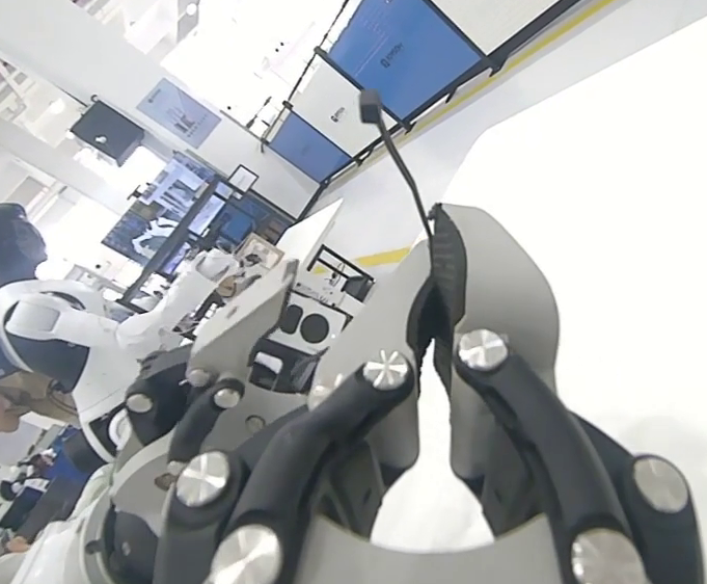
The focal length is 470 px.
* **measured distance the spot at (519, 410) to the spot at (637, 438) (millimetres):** 219
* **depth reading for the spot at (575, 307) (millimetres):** 332
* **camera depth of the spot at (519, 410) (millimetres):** 76
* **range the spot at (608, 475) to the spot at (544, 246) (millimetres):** 375
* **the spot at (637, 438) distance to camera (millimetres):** 239
